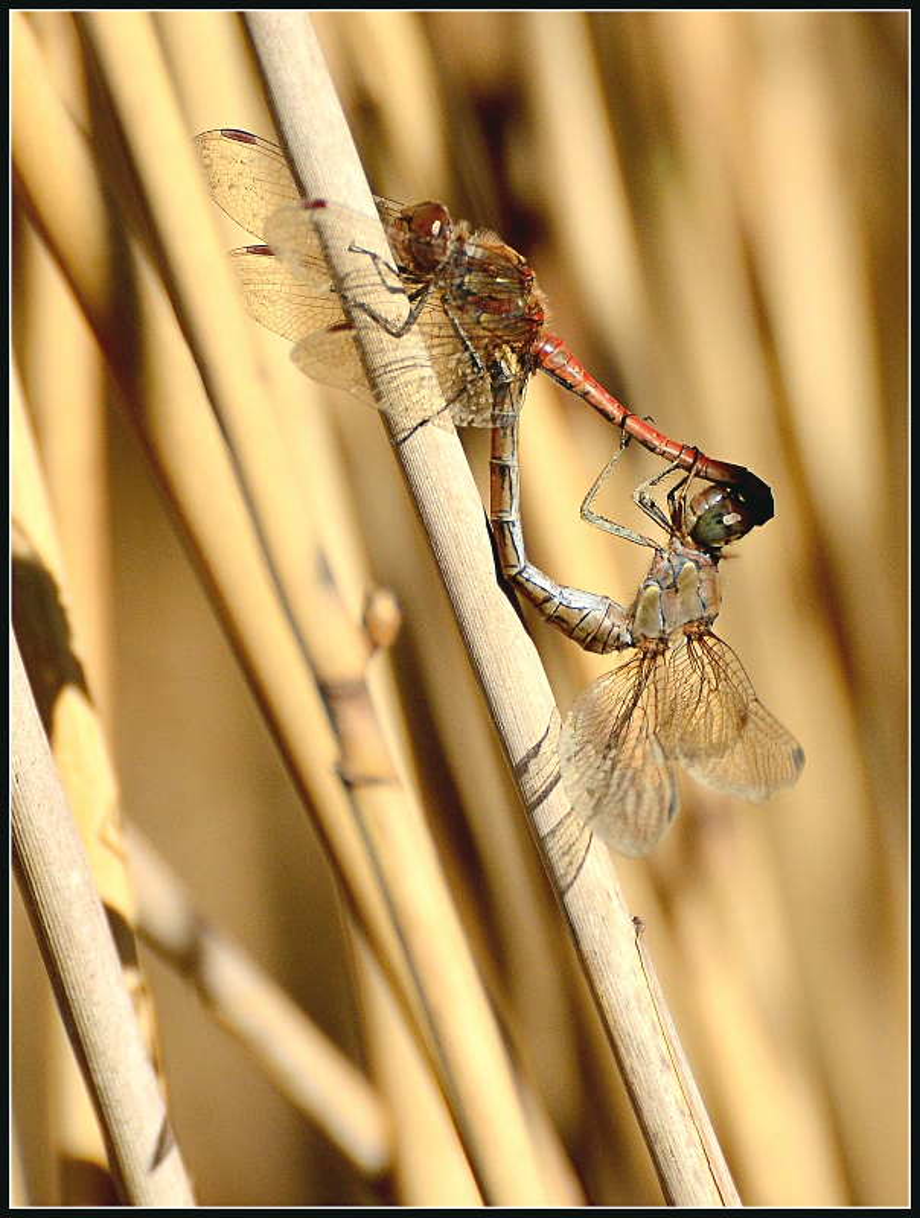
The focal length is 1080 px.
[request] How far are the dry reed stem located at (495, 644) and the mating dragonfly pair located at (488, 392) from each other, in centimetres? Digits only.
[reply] 2
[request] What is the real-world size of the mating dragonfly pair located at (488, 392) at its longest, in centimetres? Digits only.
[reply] 6
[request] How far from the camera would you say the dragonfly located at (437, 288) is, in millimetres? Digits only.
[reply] 71
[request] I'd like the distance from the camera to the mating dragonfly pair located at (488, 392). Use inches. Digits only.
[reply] 3
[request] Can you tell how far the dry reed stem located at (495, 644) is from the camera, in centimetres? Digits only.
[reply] 7
